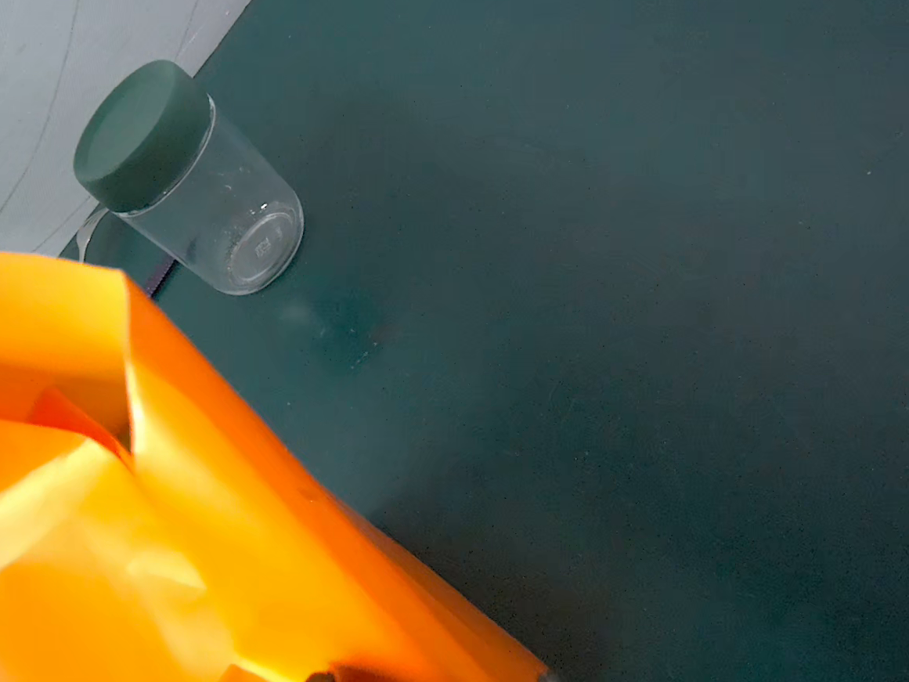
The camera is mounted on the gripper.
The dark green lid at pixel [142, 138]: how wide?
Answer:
8.1 centimeters wide.
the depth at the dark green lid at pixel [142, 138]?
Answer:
The camera is 27.6 centimeters from the dark green lid at pixel [142, 138].
